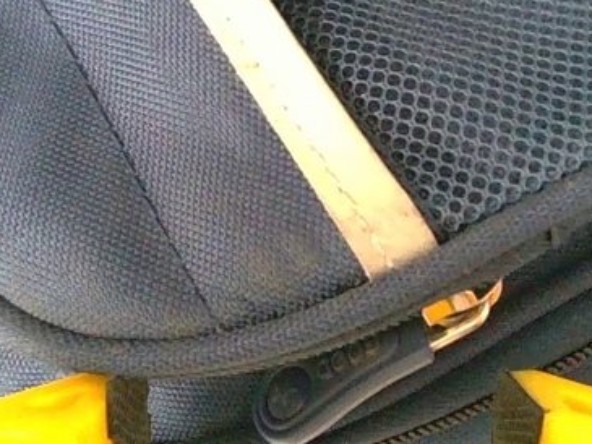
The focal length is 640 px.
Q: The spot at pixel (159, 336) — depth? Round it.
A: About 9 centimeters
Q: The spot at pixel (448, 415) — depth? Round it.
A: About 11 centimeters
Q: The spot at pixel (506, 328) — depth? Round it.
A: About 11 centimeters
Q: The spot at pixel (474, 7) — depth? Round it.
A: About 9 centimeters
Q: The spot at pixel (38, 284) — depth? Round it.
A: About 9 centimeters
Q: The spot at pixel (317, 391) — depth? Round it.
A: About 9 centimeters
